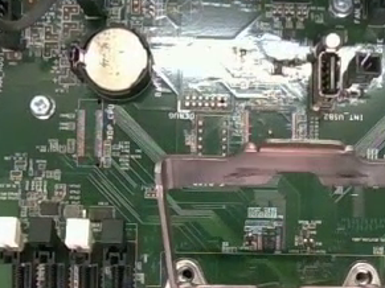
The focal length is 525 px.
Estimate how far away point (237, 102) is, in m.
0.17
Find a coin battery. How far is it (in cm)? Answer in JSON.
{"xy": [115, 59], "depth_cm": 16.1}
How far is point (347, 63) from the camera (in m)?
0.17
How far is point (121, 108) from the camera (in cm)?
16.7
